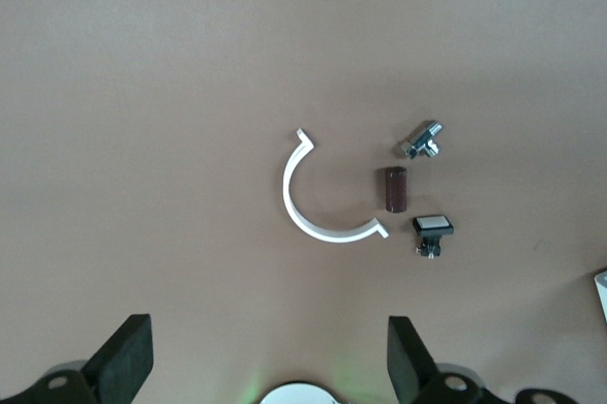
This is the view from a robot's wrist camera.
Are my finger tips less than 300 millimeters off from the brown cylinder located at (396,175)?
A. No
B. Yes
A

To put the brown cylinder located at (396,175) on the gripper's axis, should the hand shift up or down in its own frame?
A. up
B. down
A

